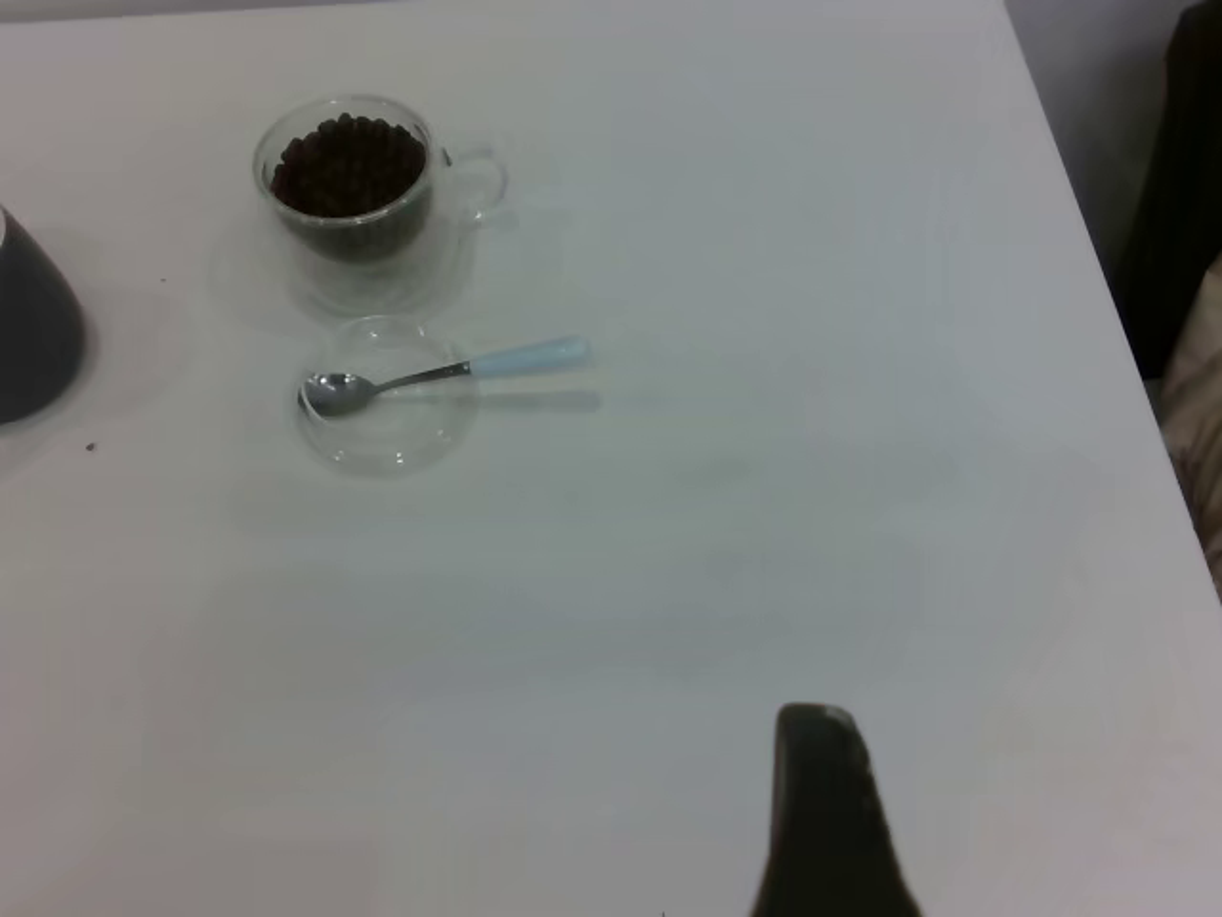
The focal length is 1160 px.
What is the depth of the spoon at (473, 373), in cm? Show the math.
True size ~ 14.4 cm
Edge pixels: (298, 399), (589, 356)
Size in the image = sqrt((589 - 298)**2 + (399 - 356)**2) = 294 px
Distance = focal length * true size / size in the image = 1160 * 14.4 / 294 = 56.8 cm
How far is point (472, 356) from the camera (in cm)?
58.5
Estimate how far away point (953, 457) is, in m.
0.55
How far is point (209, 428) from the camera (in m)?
0.57
